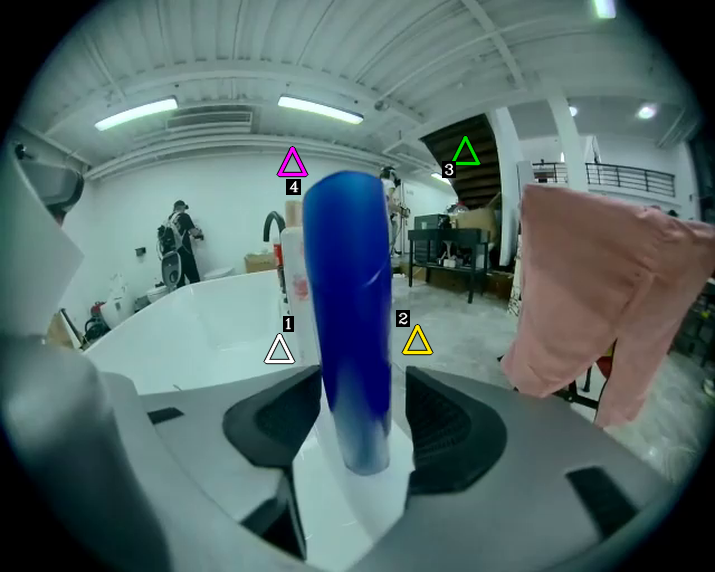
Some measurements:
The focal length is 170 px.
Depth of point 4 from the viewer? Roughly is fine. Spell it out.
Two hundred seventy-six centimetres.
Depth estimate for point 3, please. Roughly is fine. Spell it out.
Two hundred forty-two centimetres.
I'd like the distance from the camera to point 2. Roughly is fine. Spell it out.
One hundred twenty-five centimetres.
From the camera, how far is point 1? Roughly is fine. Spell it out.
One hundred three centimetres.
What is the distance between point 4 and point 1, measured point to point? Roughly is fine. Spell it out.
Three hundred thirty-nine centimetres.
